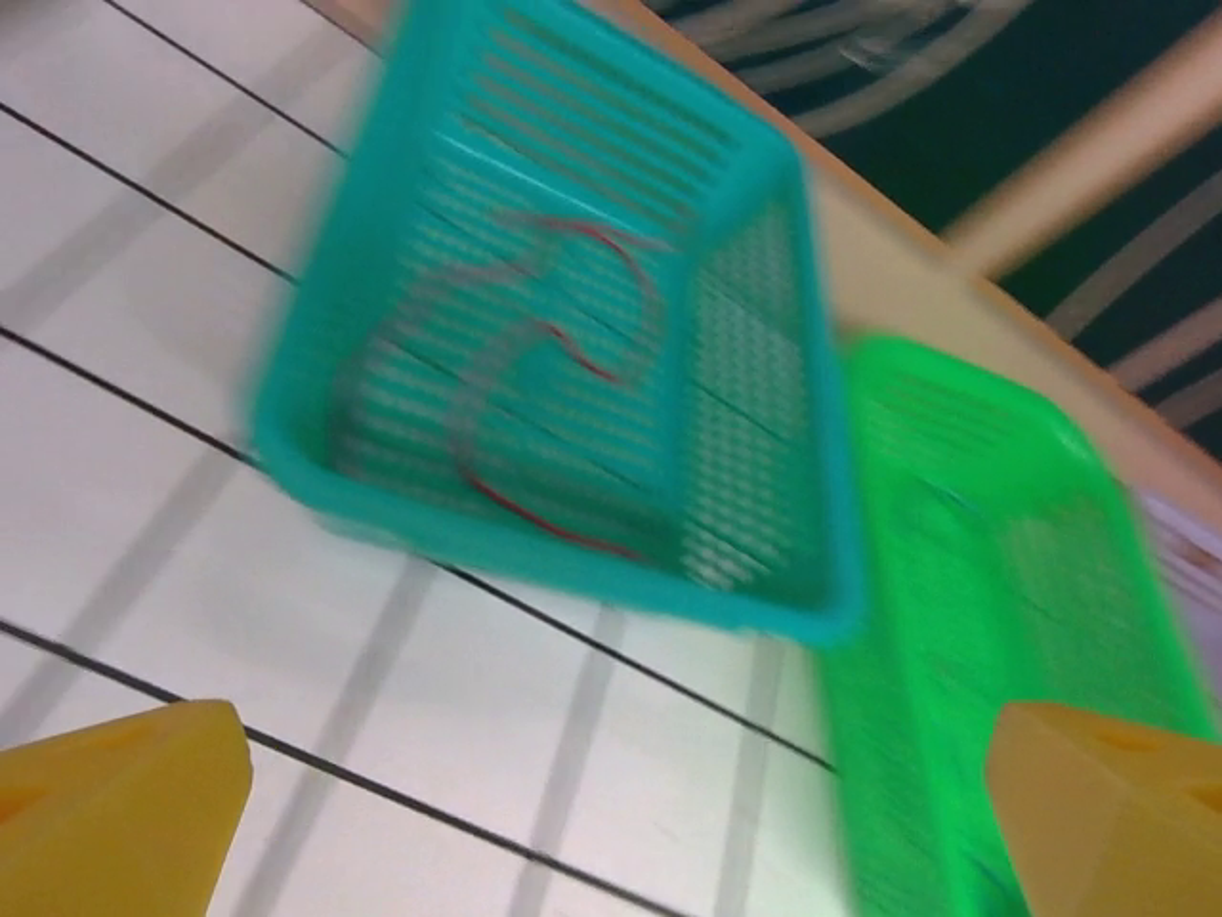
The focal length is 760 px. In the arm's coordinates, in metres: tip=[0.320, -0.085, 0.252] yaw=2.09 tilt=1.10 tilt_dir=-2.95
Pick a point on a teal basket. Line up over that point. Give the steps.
Teal basket: at (556, 564)
Spot straight below the gripper: (255, 850)
Gap right in the picture ≈ 0.062 m
Gap up in the picture ≈ 0.088 m
Picture right, in the arm's axes = (cos(yaw), sin(yaw)) = (cos(2.09), sin(2.09)) = (-0.496, 0.868)
Picture up, in the arm's axes = (-sin(yaw), cos(yaw)) = (-0.868, -0.496)
Move = gap right · picture right + gap up · picture up = 0.062 · (-0.496, 0.868) + 0.088 · (-0.868, -0.496) = (-0.107, 0.010) m
Target = tip + move = (0.320, -0.085) + (-0.107, 0.010) = (0.213, -0.075) m
Length of the move = √((-0.107)² + 0.010²) = 0.107 m
Lined up already (within 0.02 m)? 0.107 ≥ 0.02, so no
